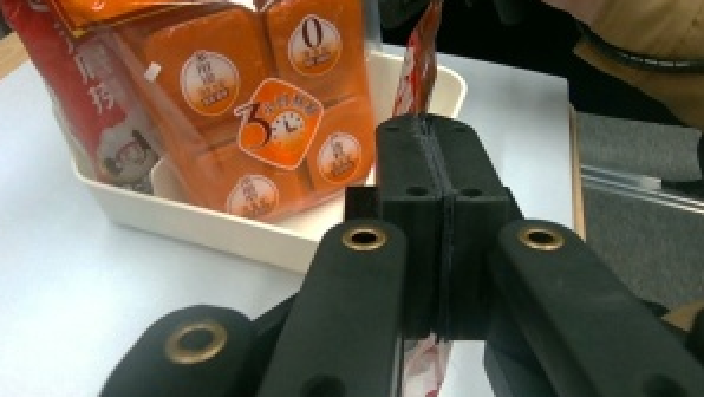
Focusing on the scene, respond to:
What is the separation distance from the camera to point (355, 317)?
0.063m

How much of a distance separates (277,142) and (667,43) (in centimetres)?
31.4

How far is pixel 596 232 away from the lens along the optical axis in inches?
49.54

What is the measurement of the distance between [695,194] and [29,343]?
1540mm

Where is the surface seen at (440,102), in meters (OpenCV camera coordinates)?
(0.064, -0.068, 0.362)

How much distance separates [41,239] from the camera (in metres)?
0.357

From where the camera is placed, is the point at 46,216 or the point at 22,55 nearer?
the point at 46,216

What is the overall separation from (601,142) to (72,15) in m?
1.541

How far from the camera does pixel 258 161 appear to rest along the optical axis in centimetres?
32.7

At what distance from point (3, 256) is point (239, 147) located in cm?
17.4

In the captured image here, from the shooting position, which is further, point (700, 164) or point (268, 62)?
point (700, 164)

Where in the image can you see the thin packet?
(421,50)

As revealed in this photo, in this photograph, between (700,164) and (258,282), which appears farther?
(700,164)

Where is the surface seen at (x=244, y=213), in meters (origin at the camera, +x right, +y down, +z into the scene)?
(-0.068, 0.010, 0.335)

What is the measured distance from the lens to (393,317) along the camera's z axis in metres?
0.062

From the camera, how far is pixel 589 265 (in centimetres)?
7.0

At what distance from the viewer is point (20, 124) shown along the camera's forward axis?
1.436 feet

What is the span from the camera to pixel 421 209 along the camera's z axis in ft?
0.289
